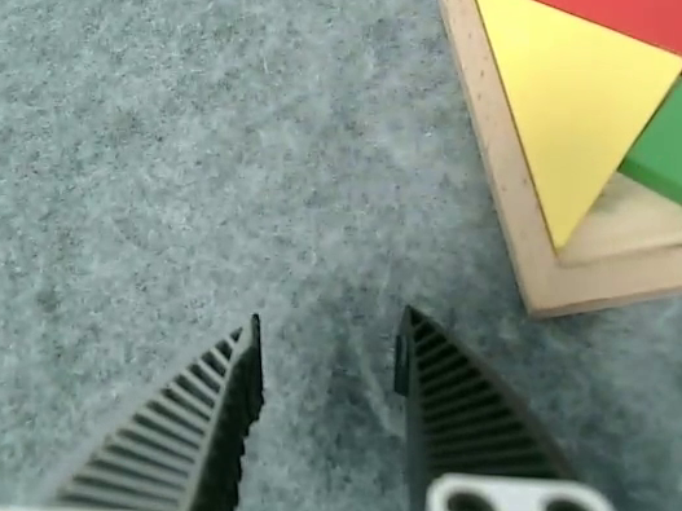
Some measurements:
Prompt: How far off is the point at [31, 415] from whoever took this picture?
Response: 172 mm

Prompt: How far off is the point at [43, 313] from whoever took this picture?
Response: 178 mm

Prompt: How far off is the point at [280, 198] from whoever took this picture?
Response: 177 mm

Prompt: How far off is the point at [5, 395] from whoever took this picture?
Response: 174 mm

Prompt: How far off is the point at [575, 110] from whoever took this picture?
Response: 163 mm

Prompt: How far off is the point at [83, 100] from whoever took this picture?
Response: 192 mm

